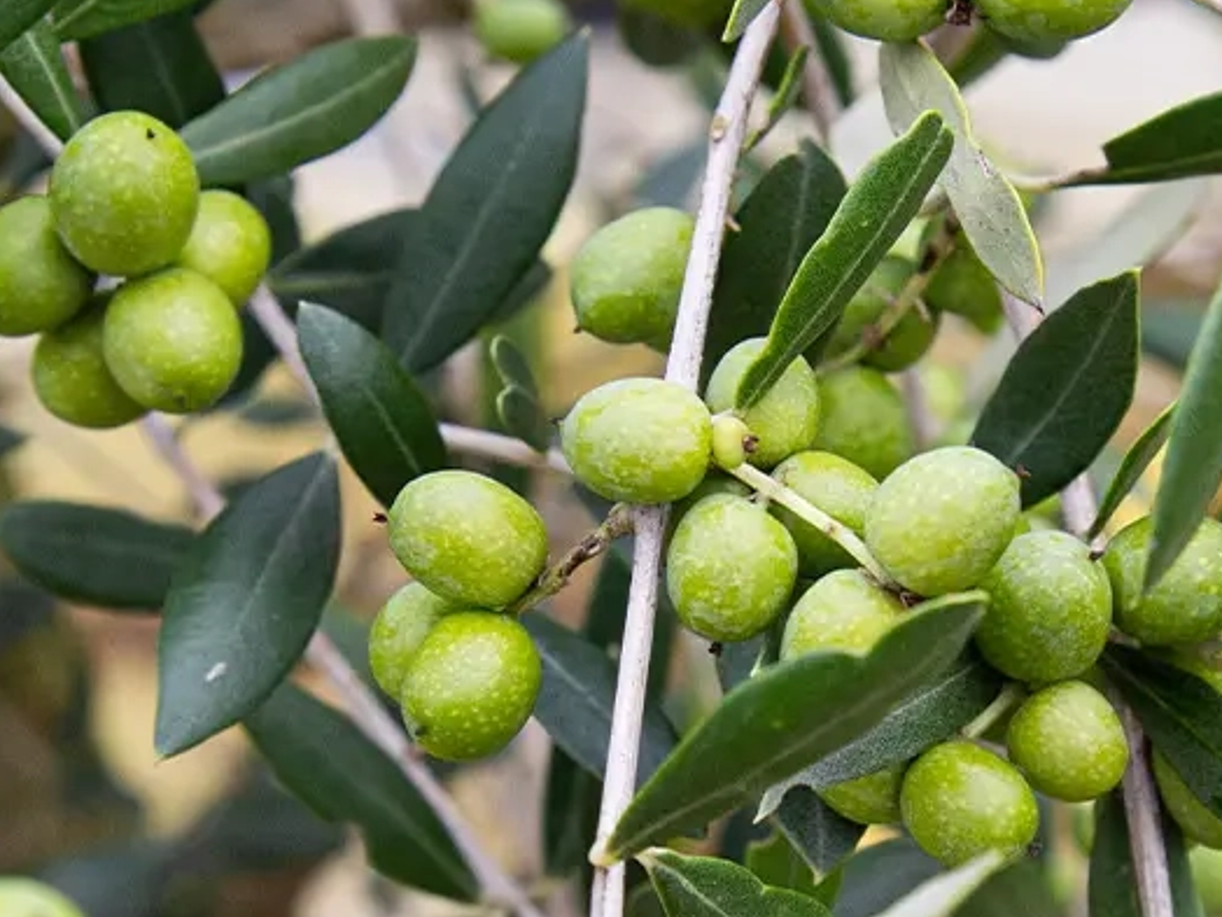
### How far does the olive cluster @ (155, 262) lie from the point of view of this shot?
About 35.4 centimeters.

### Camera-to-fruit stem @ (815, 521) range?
About 30.9 centimeters.

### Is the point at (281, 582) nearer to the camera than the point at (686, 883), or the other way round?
The point at (686, 883).

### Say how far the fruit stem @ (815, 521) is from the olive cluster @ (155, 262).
About 10.9 centimeters.

